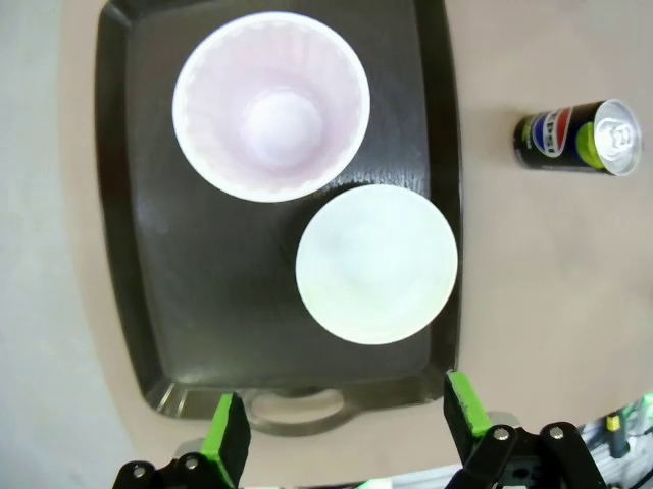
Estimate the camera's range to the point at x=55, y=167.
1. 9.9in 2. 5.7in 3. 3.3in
1
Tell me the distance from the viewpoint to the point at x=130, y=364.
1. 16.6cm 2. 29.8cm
2
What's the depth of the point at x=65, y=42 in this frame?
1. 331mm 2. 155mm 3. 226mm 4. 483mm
3
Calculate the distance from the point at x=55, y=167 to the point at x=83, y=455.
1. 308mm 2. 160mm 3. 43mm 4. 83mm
1
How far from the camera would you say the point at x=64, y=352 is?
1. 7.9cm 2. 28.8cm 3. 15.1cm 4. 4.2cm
2
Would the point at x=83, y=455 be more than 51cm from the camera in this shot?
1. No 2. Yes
1
